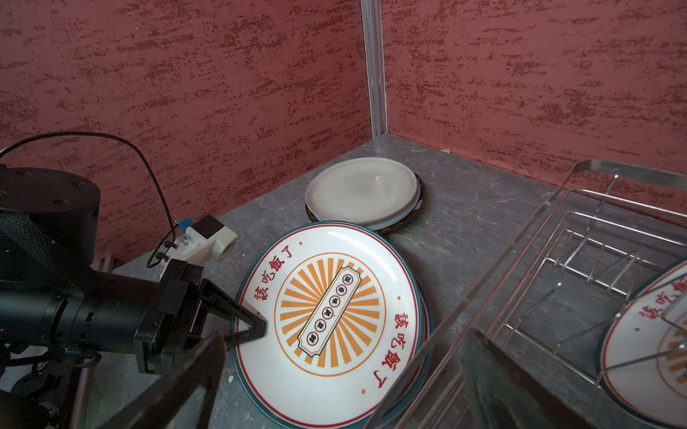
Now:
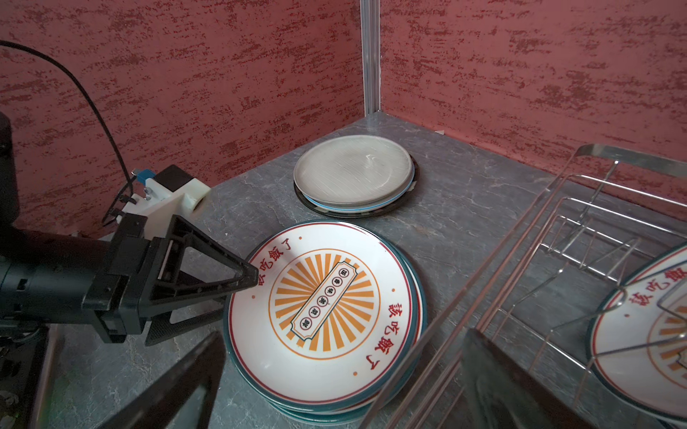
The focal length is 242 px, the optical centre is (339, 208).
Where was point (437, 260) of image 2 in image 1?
[444, 277]
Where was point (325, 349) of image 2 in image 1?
[333, 365]
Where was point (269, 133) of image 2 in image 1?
[282, 159]
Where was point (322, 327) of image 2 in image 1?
[328, 341]
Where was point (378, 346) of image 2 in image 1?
[385, 361]
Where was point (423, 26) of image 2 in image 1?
[424, 54]
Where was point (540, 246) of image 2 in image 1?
[546, 260]
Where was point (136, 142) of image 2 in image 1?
[164, 172]
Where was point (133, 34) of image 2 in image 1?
[164, 80]
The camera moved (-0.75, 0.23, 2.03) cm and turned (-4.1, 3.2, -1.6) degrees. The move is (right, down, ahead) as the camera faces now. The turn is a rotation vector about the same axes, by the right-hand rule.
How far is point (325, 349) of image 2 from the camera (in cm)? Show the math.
In image 1: (333, 365)
Lens distortion: small, but non-square pixels can throw off triangulation
Depth by eye ≈ 23.6 cm
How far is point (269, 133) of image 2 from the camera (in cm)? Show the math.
In image 1: (282, 159)
Lens distortion: small
Corrected for the turn = (282, 159) rotated by (4.1, -3.2, 1.6) degrees = (268, 138)
Shift in y = 138 − 133 = 5 px, too small to triangulate
Depth by eye ≈ 58.8 cm
